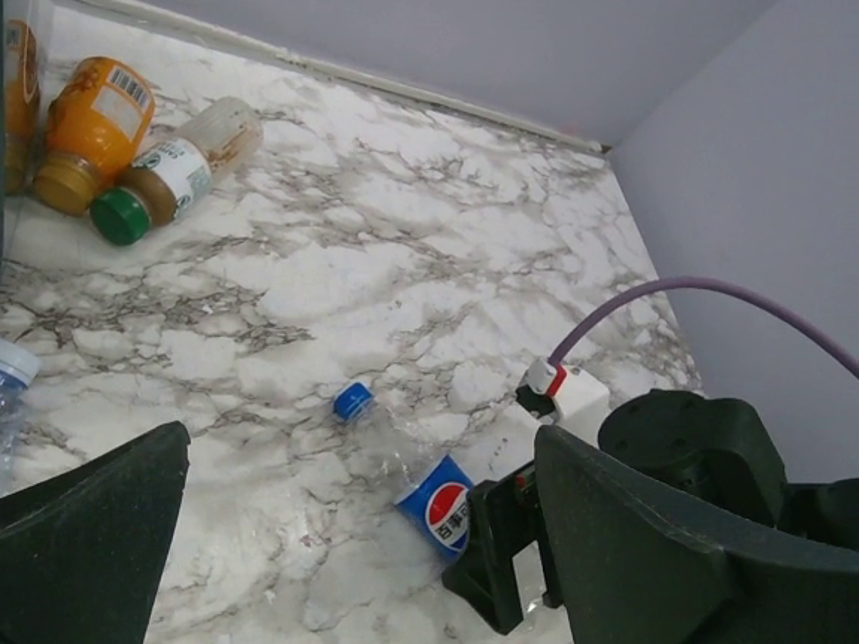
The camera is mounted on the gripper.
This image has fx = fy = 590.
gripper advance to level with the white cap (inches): 6
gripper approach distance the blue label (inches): 5
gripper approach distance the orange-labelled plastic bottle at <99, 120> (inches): 13
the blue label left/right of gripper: right
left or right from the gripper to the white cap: left
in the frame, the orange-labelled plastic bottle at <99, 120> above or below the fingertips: above
